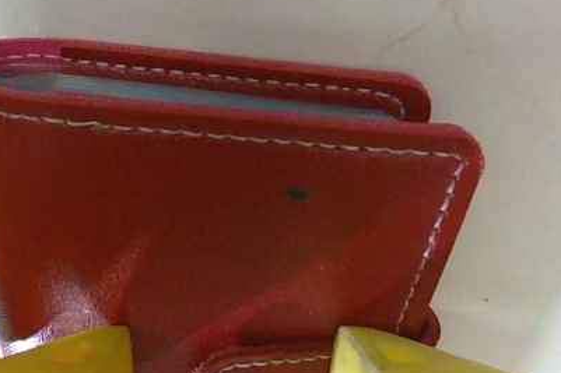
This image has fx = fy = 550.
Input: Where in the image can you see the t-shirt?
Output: This photo doesn't show any t-shirt.
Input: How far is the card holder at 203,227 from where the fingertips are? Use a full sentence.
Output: The separation between the fingertips and the card holder at 203,227 measures 28 millimetres.
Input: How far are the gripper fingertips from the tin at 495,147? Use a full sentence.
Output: I can't answer that: there isn't a tin in the photo.
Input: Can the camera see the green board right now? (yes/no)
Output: No
